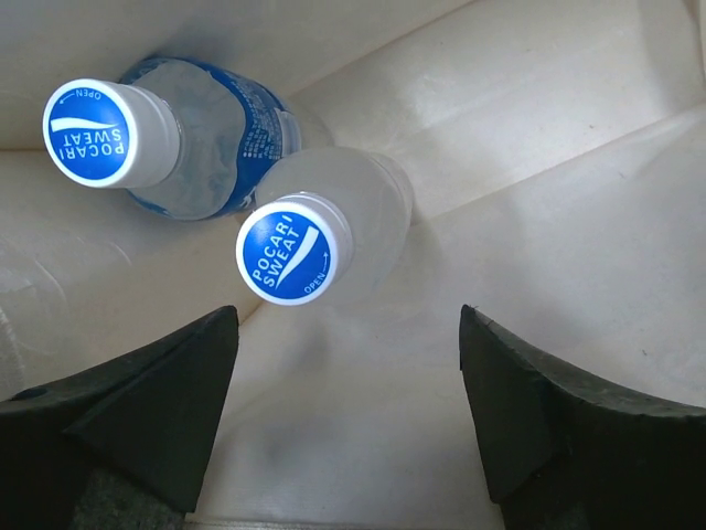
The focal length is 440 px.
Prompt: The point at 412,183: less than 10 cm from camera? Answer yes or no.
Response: no

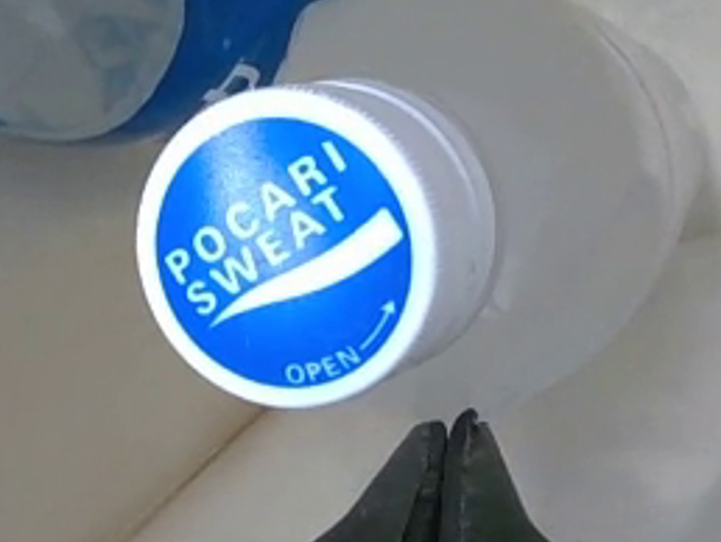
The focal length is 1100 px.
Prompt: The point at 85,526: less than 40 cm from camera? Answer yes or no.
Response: yes

